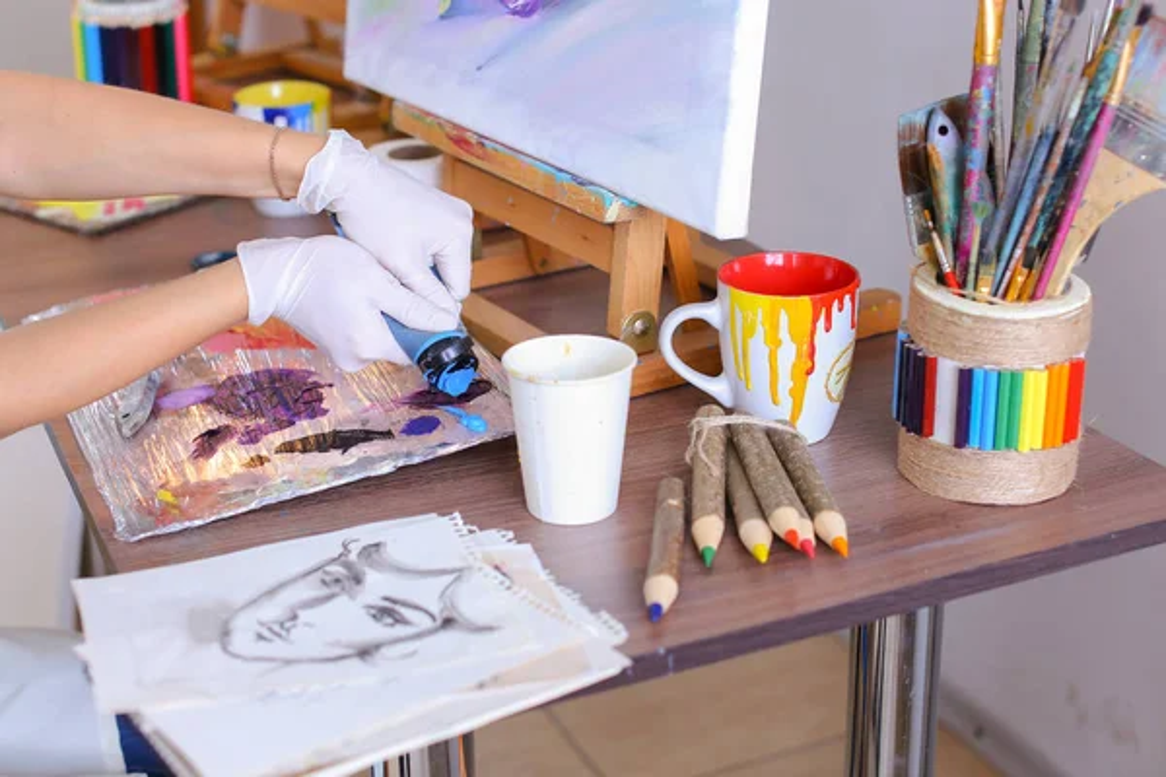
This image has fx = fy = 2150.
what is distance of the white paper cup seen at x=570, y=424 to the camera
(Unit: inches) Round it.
47
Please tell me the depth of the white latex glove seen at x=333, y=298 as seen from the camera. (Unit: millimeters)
1286
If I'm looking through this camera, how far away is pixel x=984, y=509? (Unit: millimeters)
1217
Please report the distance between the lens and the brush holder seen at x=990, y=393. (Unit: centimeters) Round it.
120
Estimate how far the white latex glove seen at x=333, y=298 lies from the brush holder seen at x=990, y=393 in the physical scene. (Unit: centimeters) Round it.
39
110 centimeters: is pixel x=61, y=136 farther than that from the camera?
yes
